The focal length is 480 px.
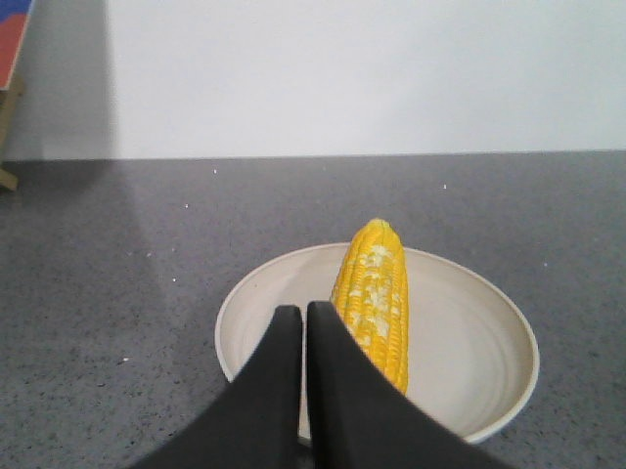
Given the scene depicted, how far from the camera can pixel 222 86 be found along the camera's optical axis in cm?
62.2

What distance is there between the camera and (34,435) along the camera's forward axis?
0.856 feet

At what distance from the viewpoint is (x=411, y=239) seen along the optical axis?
454 mm

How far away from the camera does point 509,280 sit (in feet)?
1.301

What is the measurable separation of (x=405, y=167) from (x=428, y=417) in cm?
55.9

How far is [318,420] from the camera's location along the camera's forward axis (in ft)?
0.270

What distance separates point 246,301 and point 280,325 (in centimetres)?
23.5

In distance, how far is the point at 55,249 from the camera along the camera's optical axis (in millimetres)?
433

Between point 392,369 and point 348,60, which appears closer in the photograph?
point 392,369

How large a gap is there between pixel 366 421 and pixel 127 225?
0.447 metres

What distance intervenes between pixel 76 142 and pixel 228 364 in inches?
19.40

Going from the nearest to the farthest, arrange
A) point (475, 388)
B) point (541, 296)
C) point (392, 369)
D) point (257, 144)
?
point (392, 369) → point (475, 388) → point (541, 296) → point (257, 144)

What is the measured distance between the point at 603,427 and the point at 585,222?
27.7 centimetres

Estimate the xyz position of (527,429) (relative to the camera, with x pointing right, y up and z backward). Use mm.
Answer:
(123, -117, -267)

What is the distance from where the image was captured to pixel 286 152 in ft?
2.177

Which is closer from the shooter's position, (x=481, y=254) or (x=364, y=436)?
(x=364, y=436)

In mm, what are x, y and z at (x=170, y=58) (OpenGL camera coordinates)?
(-163, 195, -599)

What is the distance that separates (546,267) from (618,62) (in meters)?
0.389

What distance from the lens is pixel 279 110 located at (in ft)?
2.105

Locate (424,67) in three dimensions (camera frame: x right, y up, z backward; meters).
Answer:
(0.157, 0.191, -0.624)

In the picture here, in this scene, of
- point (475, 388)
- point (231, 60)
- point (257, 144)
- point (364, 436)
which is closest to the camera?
point (364, 436)

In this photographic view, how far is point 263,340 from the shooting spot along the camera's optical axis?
97 mm

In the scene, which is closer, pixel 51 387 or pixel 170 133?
pixel 51 387
